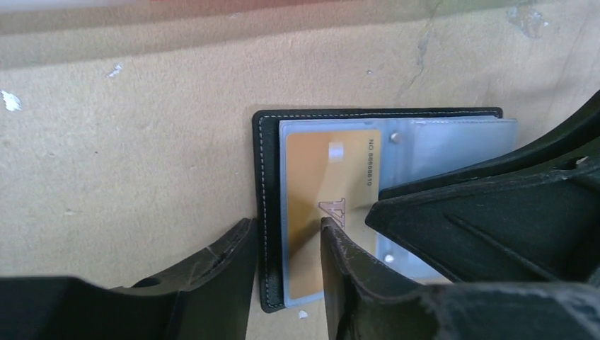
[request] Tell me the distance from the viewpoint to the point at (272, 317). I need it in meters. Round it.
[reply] 0.17 meters
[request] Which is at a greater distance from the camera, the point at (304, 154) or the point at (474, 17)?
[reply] The point at (474, 17)
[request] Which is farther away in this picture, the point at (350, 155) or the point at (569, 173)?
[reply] The point at (350, 155)
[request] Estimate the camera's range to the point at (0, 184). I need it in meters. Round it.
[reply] 0.12 meters
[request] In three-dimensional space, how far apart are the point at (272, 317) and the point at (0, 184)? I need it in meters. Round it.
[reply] 0.13 meters
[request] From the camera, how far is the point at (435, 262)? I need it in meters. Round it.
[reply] 0.14 meters
